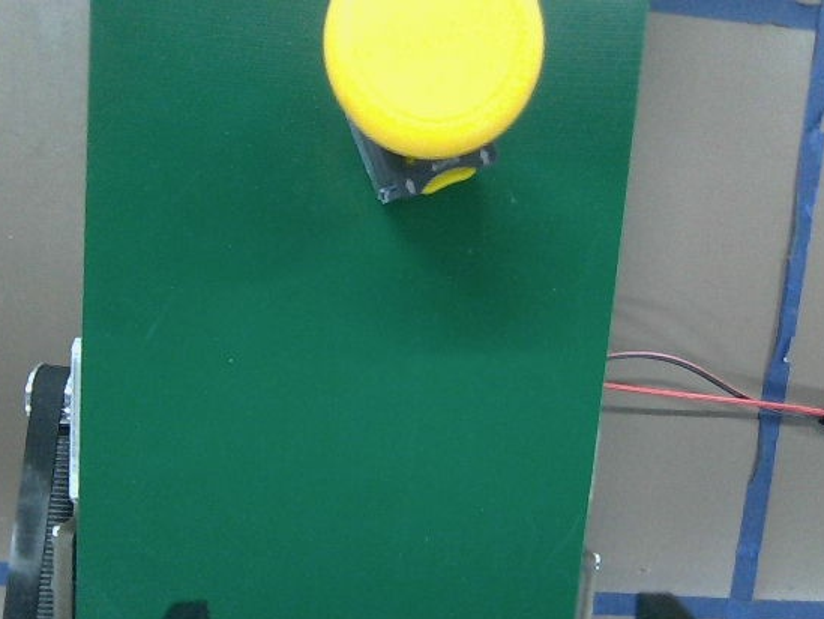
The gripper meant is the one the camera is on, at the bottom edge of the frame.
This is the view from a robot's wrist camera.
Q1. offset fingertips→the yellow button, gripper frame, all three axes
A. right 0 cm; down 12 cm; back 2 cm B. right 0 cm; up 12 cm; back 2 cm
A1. B. right 0 cm; up 12 cm; back 2 cm

